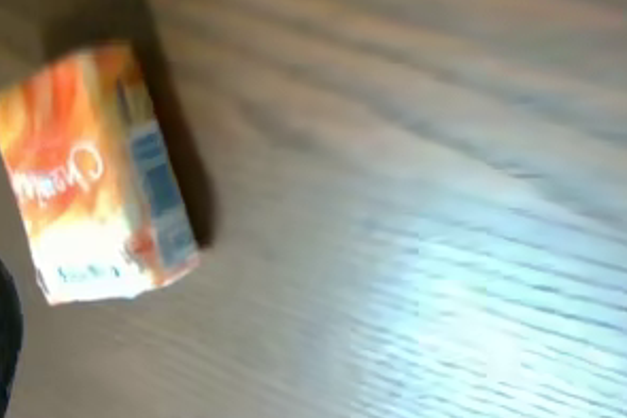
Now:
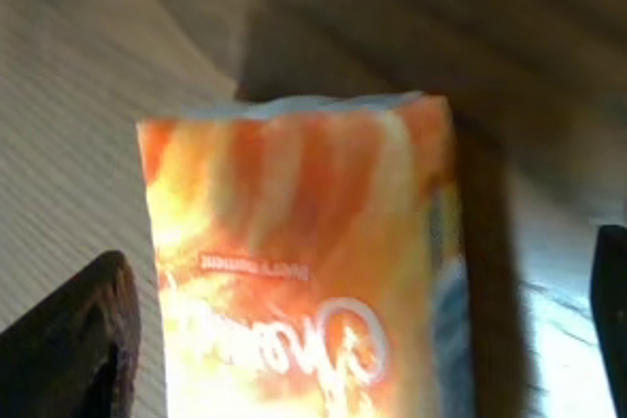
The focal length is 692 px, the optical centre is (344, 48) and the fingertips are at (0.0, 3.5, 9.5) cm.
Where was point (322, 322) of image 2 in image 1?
[73, 158]
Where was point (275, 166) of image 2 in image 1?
[41, 93]
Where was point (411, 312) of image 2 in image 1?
[111, 142]
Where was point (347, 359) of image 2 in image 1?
[88, 172]
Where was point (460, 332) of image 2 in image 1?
[160, 158]
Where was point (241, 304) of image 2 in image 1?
[40, 165]
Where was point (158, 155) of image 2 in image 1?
out of view
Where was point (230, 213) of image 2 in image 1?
[26, 123]
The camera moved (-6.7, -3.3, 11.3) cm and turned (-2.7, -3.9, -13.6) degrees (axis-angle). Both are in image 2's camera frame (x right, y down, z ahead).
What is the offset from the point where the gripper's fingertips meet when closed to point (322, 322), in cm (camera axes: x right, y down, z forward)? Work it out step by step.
Match in image 1: (73, 158)
Lens distortion: small
Corrected for the turn = (73, 158) rotated by (2.7, 3.9, 13.6) degrees = (113, 64)
Shift in y = 64 - 322 = -258 px
Pixels from centre = 64 - 48 = 16 px
Depth = (focal length * move down - pixels from centre * move ahead) / shift = (692 * (-3.3) - 16 * 11.3) / (-258) = (-2283.6 - 180.8) / (-258) = -2464.4 / (-258) = 9.6 cm
Right of the camera = (x - centre x) * depth / focal length = (322 - 344) * 9.6 / 692 = -0.3 cm
Down from the camera = (y - centre y) * depth / focal length = (322 - 48) * 9.6 / 692 = 3.8 cm
Offset = (right, down, depth) - fingertips = (-0.3, 3.8, 9.6) - (0.0, 3.5, 9.5) = (-0.3, 0.3, 0.1) cm
Would closing now pinch that exact spot? yes
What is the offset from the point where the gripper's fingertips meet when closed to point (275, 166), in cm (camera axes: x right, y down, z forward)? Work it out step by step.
Match in image 1: (41, 93)
Lens distortion: small
Corrected for the turn = (41, 93) rotated by (2.7, 3.9, 13.6) degrees = (97, -5)
Shift in x = 97 - 275 = -178 px
Pixels from centre = 97 - 344 = -247 px
Depth = (focal length * move right - pixels from centre * move ahead) / shift = (692 * (-6.7) - (-247) * 11.3) / (-178) = (-4636.4 - (-2791.1)) / (-178) = -1845.3 / (-178) = 10.4 cm
Right of the camera = (x - centre x) * depth / focal length = (275 - 344) * 10.4 / 692 = -1.0 cm
Down from the camera = (y - centre y) * depth / focal length = (166 - 48) * 10.4 / 692 = 1.8 cm
Offset = (right, down, depth) - fingertips = (-1.0, 1.8, 10.4) - (0.0, 3.5, 9.5) = (-1.0, -1.7, 0.9) cm
Would closing now pinch that exact spot? no
